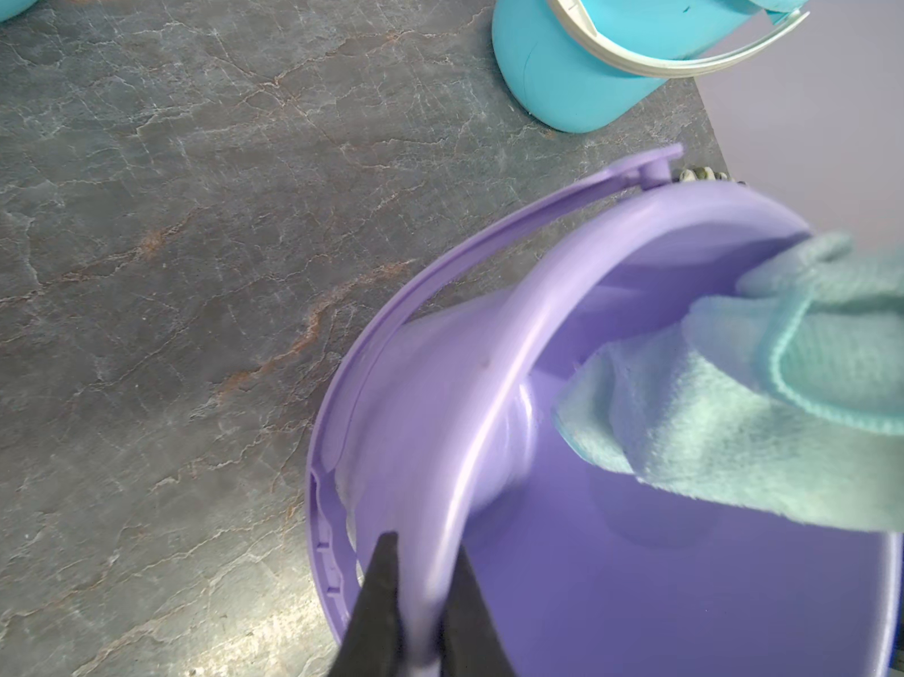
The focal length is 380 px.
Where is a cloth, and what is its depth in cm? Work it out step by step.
Pixel: (743, 413)
Endpoints: (751, 508), (768, 260)
Size in the image = √((768 - 751)² + (508 - 260)²) = 249 px
Real size ≈ 7.0 cm
Depth = focal length · real size / size in the image = 380 · 7.0 / 249 = 10.7 cm
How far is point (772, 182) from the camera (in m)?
0.503
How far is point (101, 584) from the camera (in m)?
0.212
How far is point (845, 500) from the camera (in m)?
0.103
